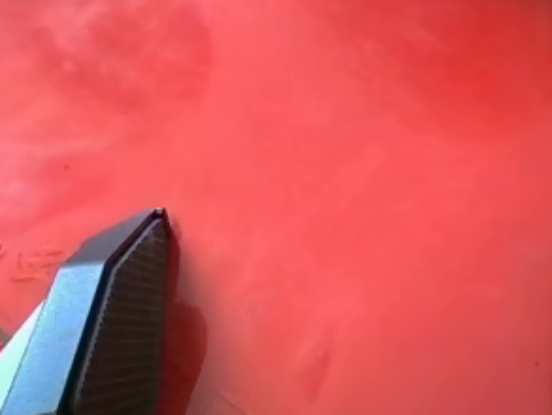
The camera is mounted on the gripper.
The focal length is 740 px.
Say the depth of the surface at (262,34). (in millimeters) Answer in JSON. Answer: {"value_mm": 150}
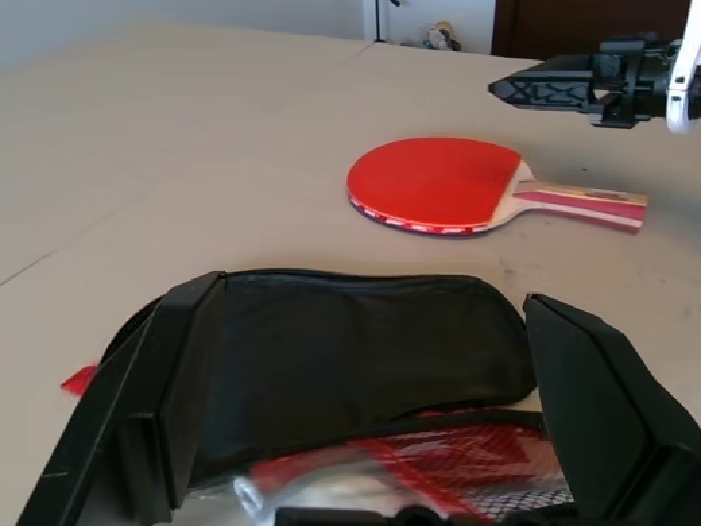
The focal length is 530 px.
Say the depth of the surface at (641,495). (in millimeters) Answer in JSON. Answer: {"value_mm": 84}
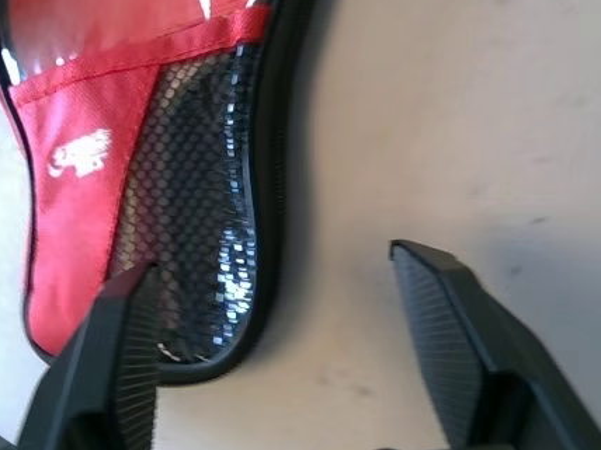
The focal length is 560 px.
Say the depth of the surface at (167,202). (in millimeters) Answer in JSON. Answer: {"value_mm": 222}
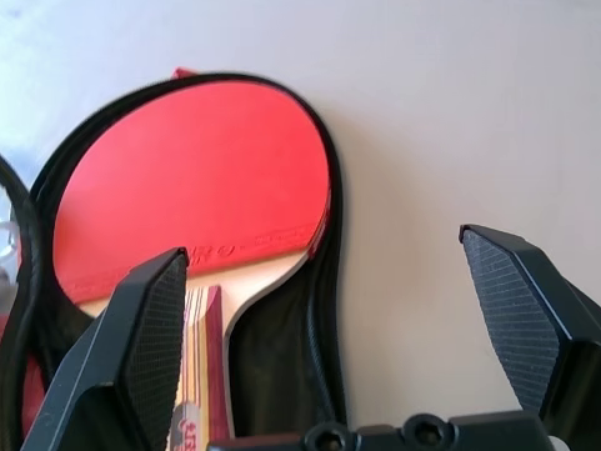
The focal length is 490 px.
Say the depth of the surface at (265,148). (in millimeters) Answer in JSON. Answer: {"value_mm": 261}
